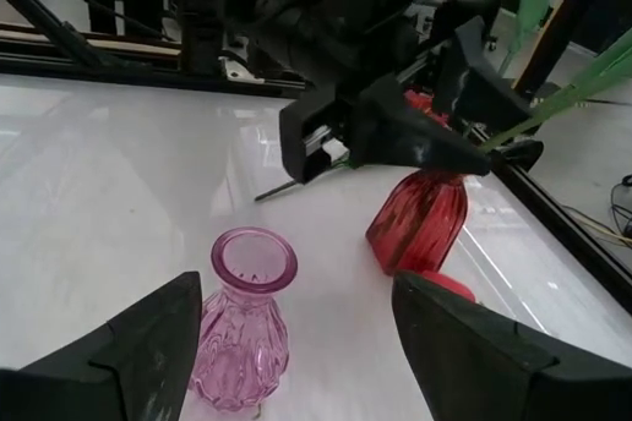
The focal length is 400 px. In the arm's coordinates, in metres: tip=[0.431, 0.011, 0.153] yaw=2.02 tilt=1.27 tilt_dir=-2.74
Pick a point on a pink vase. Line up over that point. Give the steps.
Pink vase: pixel (246, 320)
Where the gripper would land: below the picture
Offset right in the picture ≈ -0.006 m
Offset up in the picture ≈ 0.042 m
Picture right, in the arm's axes = (cos(yaw), sin(yaw)) = (cos(2.02), sin(2.02)) = (-0.434, 0.901)
Picture up, in the arm's axes = (-sin(yaw), cos(yaw)) = (-0.901, -0.434)
Move = offset right · picture right + offset up · picture up = -0.006 · (-0.434, 0.901) + 0.042 · (-0.901, -0.434) = (-0.035, -0.024) m
Goal = tip + move = (0.431, 0.011) + (-0.035, -0.024) = (0.396, -0.013) m
Length of the move = √((-0.035)² + (-0.024)²) = 0.042 m
Lined up before moving (within 0.02 m)? 0.042 ≥ 0.02, so no
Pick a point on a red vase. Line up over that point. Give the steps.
Red vase: pixel (421, 223)
Where the gripper would land: below the picture
Offset right in the picture ≈ 0.130 m
Offset up in the picture ≈ 0.166 m
Picture right, in the arm's axes = (cos(yaw), sin(yaw)) = (cos(2.02), sin(2.02)) = (-0.434, 0.901)
Picture up, in the arm's axes = (-sin(yaw), cos(yaw)) = (-0.901, -0.434)
Move = offset right · picture right + offset up · picture up = 0.130 · (-0.434, 0.901) + 0.166 · (-0.901, -0.434) = (-0.206, 0.045) m
Goal = tip + move = (0.431, 0.011) + (-0.206, 0.045) = (0.225, 0.056) m
Length of the move = √((-0.206)² + 0.045²) = 0.211 m
Lined up before moving (within 0.02 m)? 0.211 ≥ 0.02, so no
